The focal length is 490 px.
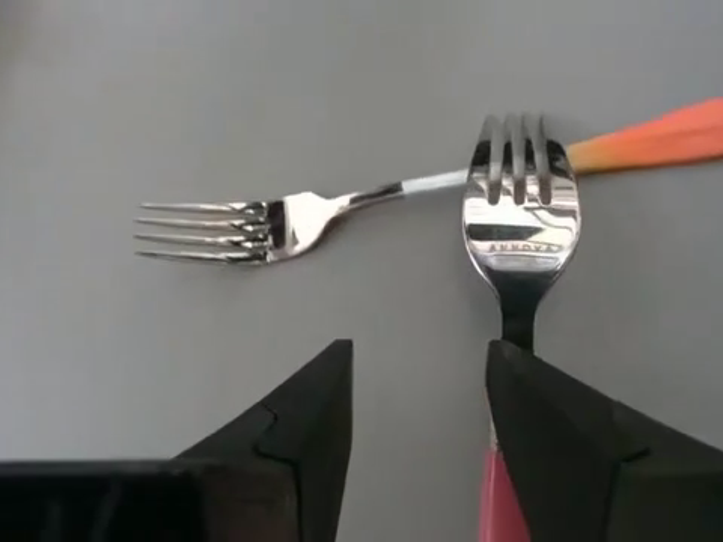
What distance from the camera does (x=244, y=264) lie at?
14.5 centimetres

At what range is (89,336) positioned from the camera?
14.8cm

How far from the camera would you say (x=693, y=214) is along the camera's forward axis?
0.121m

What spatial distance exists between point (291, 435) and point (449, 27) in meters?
0.147

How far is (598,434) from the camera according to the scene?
6.3cm

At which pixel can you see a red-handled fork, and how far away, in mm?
(520, 226), 114 mm

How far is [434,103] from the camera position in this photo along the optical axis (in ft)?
0.498

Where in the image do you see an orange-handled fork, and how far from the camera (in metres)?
[660,133], 0.128 metres

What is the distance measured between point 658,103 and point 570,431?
0.111 metres

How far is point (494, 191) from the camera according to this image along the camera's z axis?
0.119 meters

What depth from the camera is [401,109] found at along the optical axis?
6.06 inches

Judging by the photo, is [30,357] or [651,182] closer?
[651,182]

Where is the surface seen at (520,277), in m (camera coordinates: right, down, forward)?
(0.037, 0.002, 0.111)

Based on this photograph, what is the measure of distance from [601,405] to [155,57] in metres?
0.194

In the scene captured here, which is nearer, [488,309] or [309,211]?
[488,309]

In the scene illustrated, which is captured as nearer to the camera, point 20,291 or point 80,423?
point 80,423

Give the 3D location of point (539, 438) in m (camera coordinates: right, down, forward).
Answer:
(0.029, 0.027, 0.077)

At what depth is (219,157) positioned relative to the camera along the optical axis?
0.163 m
